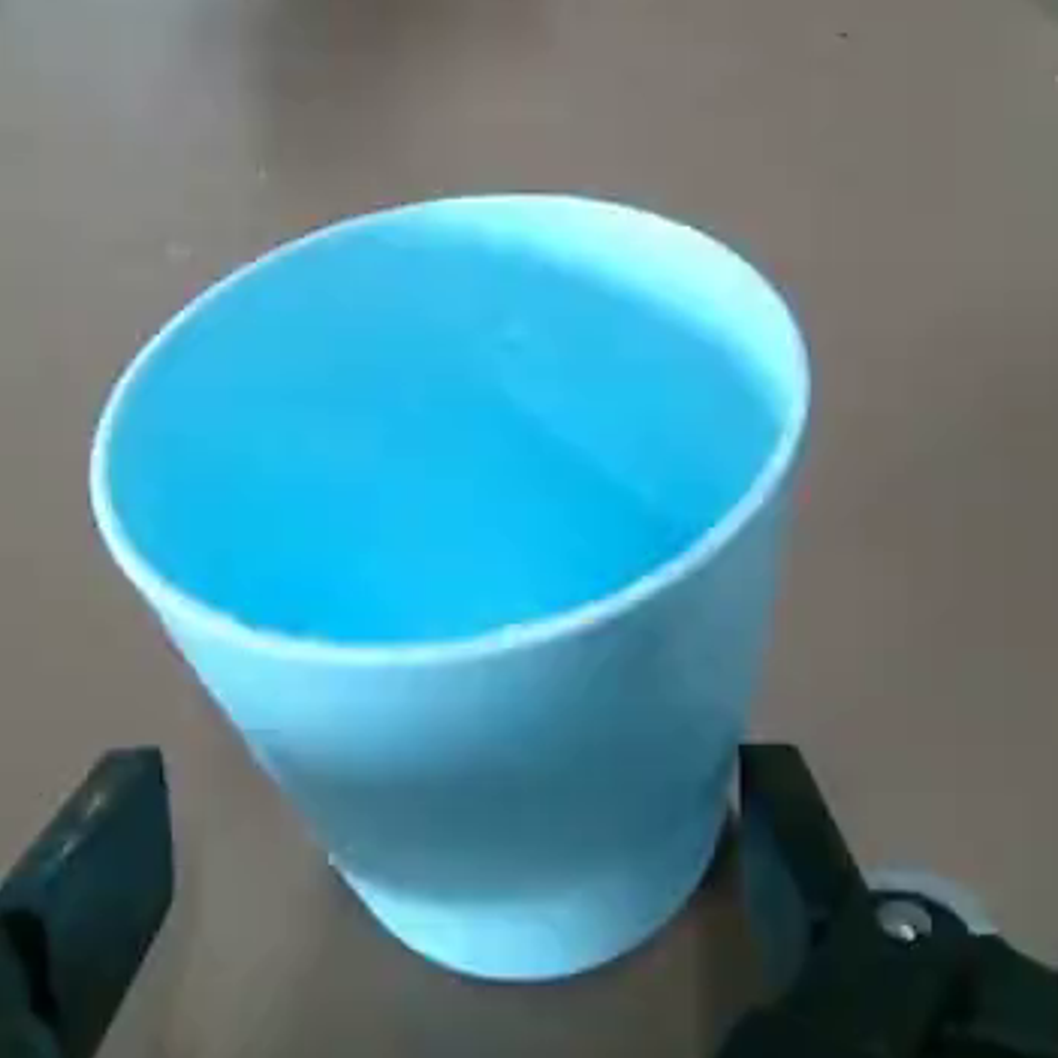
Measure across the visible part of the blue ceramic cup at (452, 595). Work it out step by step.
Real size ~ 7.3 cm
Edge pixels: (249, 742), (800, 346)
Apparent size = sqrt((800 - 249)**2 + (742 - 346)**2) = 679 px
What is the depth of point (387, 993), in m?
0.157
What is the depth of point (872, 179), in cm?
31.1
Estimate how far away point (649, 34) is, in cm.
40.6
